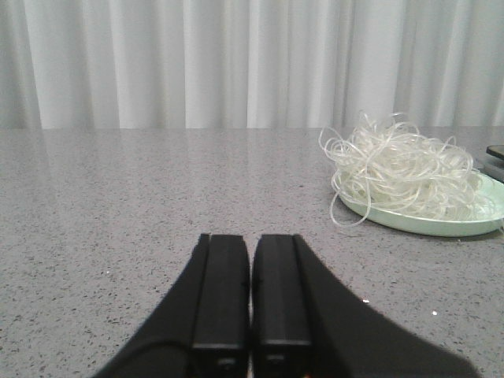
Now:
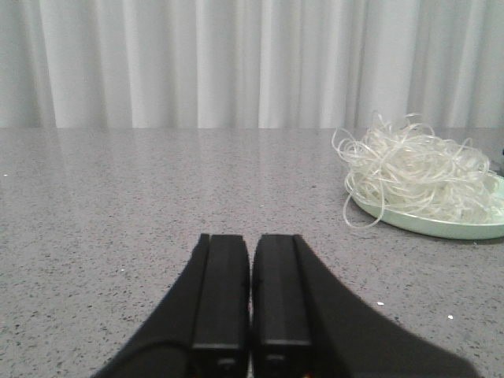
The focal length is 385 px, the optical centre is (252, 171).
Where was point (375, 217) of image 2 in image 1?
[361, 216]
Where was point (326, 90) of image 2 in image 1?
[313, 89]
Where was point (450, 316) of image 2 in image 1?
[434, 313]
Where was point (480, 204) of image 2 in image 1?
[464, 201]
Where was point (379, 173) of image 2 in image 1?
[366, 172]
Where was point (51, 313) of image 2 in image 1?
[34, 316]
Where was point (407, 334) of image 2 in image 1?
on the gripper
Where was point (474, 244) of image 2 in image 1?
[458, 241]
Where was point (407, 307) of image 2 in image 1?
[392, 304]
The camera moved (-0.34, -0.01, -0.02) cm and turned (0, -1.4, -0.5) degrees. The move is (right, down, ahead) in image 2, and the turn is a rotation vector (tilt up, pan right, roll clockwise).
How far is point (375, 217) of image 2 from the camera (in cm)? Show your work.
Match in image 1: (361, 216)
Lens distortion: small
With the camera's turn undone = (361, 216) rotated by (0, 1.4, 0.5) degrees = (371, 217)
Parallax in x = 371 - 375 = -4 px, too small to triangulate
Estimated depth ≈ 39.3 cm
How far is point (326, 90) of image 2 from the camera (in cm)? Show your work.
Match in image 1: (313, 89)
Lens distortion: small
With the camera's turn undone = (313, 89) rotated by (0, 1.4, 0.5) degrees = (323, 89)
Parallax in x = 323 - 326 = -3 px, too small to triangulate
Estimated depth ≈ 78.4 cm
